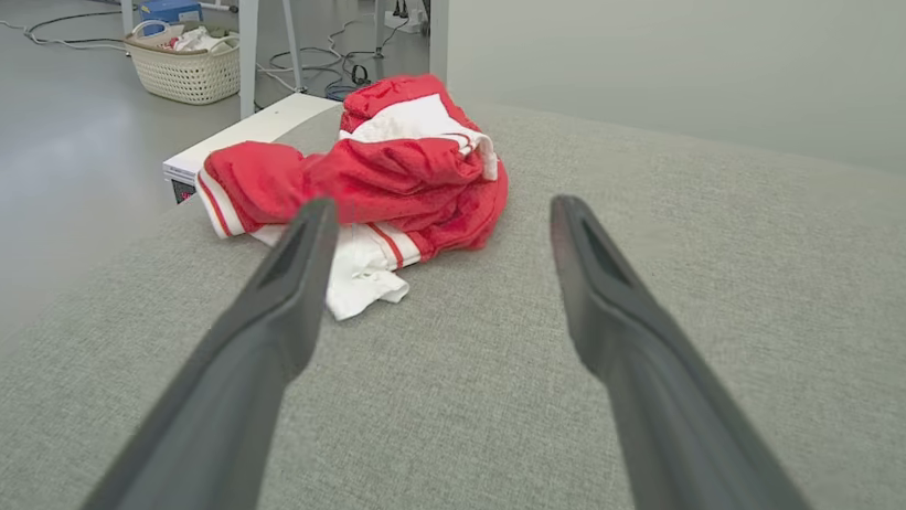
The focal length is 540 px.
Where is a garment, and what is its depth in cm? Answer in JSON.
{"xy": [369, 181], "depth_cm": 28.9}
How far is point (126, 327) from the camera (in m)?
0.291
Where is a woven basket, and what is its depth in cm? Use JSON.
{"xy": [185, 63], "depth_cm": 135.1}
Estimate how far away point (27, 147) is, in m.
1.255
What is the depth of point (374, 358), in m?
0.266
